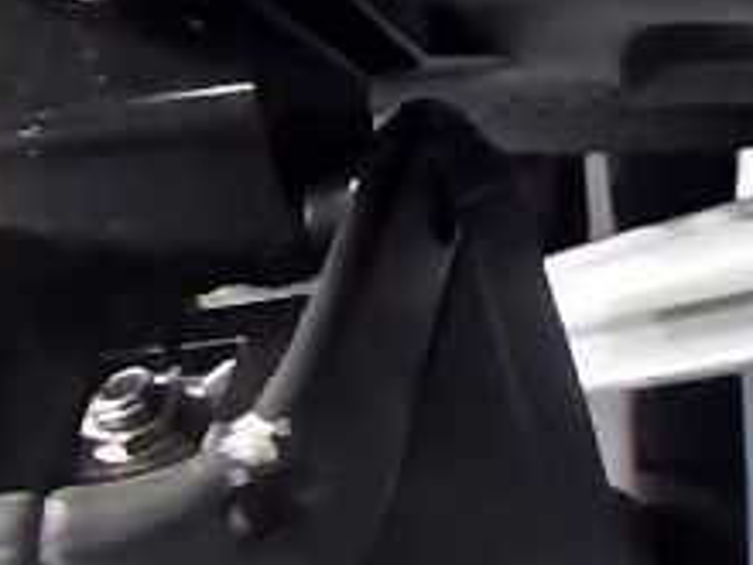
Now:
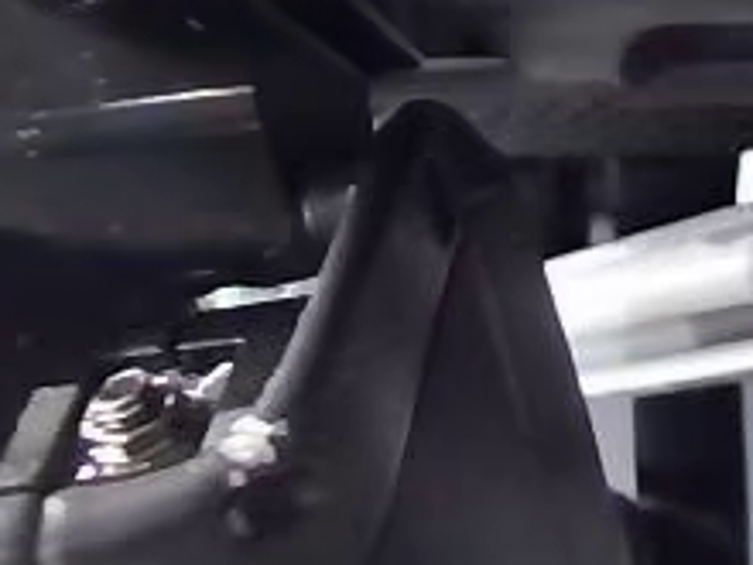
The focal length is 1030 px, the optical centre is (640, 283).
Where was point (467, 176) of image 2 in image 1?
on the gripper
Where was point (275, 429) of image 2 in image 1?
on the gripper
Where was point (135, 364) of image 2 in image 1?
on the gripper
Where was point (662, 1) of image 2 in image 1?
on the gripper
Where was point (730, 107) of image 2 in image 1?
on the gripper
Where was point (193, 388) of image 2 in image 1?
on the gripper
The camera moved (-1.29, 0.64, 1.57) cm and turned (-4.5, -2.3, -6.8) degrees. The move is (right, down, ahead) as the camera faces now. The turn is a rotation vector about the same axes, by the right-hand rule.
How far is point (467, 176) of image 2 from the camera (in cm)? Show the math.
Same point in image 1: it moves with the camera, so can't triangulate
Estimated depth: about 6.6 cm
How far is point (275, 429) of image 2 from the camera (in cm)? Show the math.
Same point in image 1: it moves with the camera, so can't triangulate
Estimated depth: about 4.9 cm
